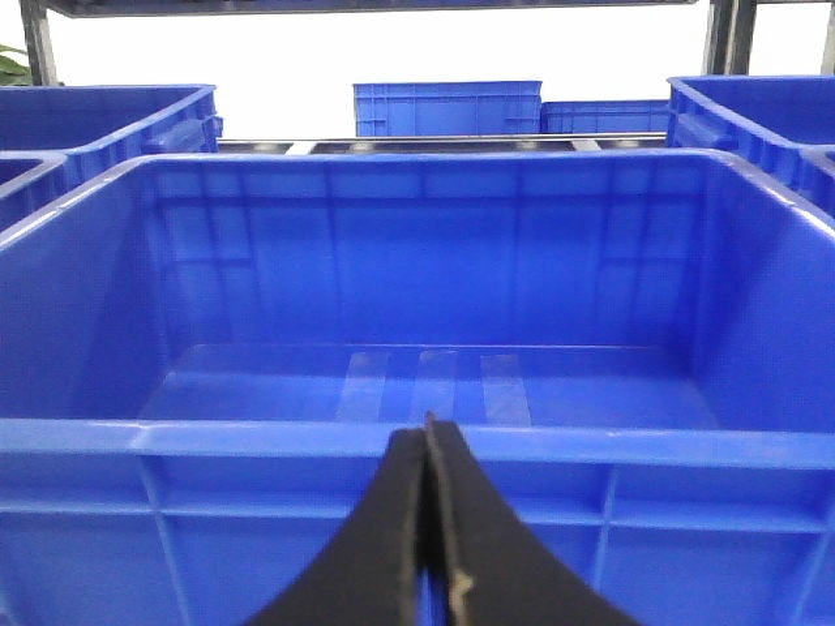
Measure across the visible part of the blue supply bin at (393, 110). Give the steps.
Actual size ~ 42.1 cm
Edges: (355, 110), (539, 107)
Apparent size = sqrt((539 - 355)**2 + (110 - 107)**2) = 184 px
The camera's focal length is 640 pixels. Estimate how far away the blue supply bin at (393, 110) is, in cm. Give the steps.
Depth = focal length * actual size / apparent size = 640 * 42.1 / 184 = 146.4 cm
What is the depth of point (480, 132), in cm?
149.1
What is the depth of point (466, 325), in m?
0.519
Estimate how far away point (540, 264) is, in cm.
49.3
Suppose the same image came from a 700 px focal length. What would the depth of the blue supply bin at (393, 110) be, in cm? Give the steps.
Depth = focal length * actual size / apparent size = 700 * 42.1 / 184 = 160.2 cm
